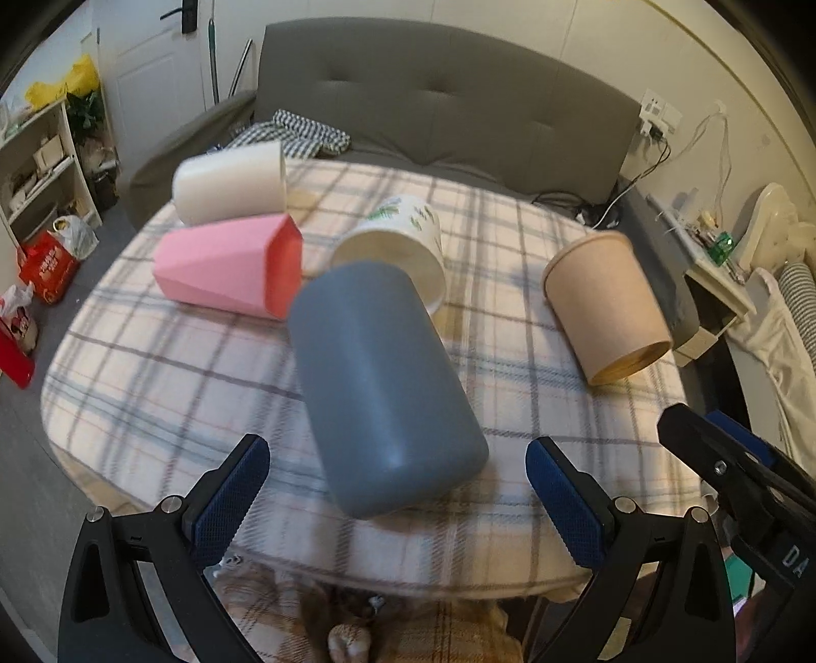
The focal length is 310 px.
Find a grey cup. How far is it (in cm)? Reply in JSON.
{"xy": [380, 383], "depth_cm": 11.4}
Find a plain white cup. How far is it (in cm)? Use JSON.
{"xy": [230, 184], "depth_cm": 20.9}
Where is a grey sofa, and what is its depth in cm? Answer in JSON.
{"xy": [448, 101], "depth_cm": 64.4}
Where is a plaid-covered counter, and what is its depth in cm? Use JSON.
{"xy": [153, 387], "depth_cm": 15.8}
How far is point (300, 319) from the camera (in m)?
0.14
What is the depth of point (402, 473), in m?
0.10
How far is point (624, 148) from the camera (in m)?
0.59
